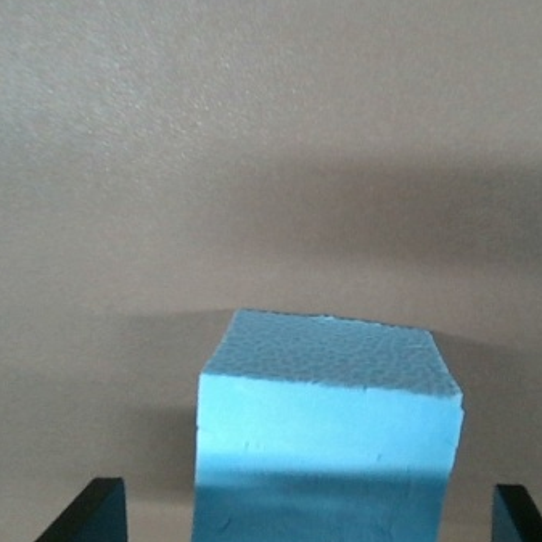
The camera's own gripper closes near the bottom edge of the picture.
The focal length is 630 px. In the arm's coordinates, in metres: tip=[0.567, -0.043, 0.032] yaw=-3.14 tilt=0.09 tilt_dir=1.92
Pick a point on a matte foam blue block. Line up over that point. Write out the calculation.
Matte foam blue block: at (320, 478)
Going straight down, the gripper lands at: (310, 520)
Gap right in the image ≈ 0.004 m
Gap up in the image ≈ 0.023 m
Image right, in the arm's axes = (cos(yaw), sin(yaw)) = (cos(-3.14), sin(-3.14)) = (-1.000, -0.002)
Image up, in the arm's axes = (-sin(yaw), cos(yaw)) = (0.002, -1.000)
Move = gap right · image right + gap up · image up = 0.004 · (-1.000, -0.002) + 0.023 · (0.002, -1.000) = (-0.004, -0.023) m
Goal = tip + move = (0.567, -0.043) + (-0.004, -0.023) = (0.563, -0.066) m
Distance to move = √((-0.004)² + (-0.023)²) = 0.023 m
Lined up to begin with (within 0.02 m)? 0.023 ≥ 0.02, so no
